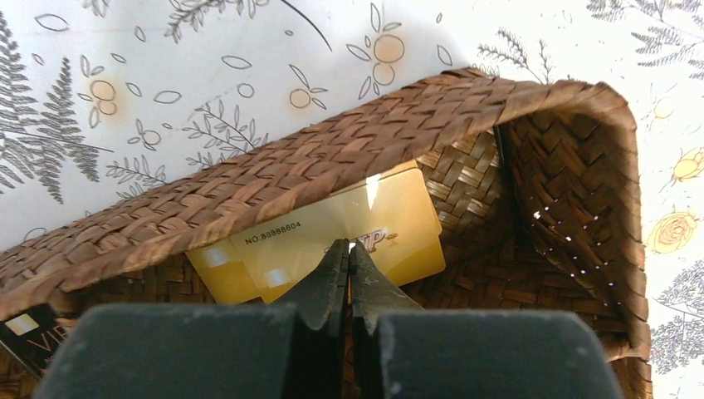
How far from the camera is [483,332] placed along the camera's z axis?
3.3 centimetres

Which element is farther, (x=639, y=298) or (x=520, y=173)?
(x=520, y=173)

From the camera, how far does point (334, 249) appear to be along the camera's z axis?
0.128 metres

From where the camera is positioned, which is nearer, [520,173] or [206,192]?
[206,192]

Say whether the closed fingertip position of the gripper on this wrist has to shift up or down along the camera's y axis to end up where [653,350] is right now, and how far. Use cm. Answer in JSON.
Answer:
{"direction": "down", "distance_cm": 7.7}

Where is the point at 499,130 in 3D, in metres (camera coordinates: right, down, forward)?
(0.066, -0.033, 0.161)

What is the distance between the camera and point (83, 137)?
0.147 meters

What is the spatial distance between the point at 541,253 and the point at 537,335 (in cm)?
15.3

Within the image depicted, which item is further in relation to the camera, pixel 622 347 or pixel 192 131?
pixel 192 131

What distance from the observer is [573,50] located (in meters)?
0.156

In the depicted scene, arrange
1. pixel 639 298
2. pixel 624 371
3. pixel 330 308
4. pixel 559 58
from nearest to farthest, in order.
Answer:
pixel 330 308
pixel 639 298
pixel 624 371
pixel 559 58

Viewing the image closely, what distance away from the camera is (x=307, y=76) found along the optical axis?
0.148m

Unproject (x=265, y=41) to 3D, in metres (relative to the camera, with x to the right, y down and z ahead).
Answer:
(-0.035, -0.065, 0.142)

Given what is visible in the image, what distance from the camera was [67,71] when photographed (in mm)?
138

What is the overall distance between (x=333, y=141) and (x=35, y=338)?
0.169 m

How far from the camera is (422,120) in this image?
0.098m

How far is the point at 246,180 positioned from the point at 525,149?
0.348ft

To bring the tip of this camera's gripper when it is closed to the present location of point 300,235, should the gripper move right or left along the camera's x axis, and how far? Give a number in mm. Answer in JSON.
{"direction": "left", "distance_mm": 20}

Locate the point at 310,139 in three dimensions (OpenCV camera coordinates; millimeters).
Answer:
(-16, -24, 132)

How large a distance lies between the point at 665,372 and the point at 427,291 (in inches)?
7.87

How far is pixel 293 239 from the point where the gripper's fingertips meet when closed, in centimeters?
2.4

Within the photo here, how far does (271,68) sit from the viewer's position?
14.6cm

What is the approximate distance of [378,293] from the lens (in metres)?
0.089

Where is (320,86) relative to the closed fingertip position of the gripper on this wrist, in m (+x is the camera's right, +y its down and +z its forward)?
(-0.012, -0.068, 0.001)

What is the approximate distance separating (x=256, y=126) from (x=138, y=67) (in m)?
0.050

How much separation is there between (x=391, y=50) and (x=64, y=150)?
0.470 ft

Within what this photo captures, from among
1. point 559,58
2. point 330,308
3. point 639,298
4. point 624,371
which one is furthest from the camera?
point 559,58
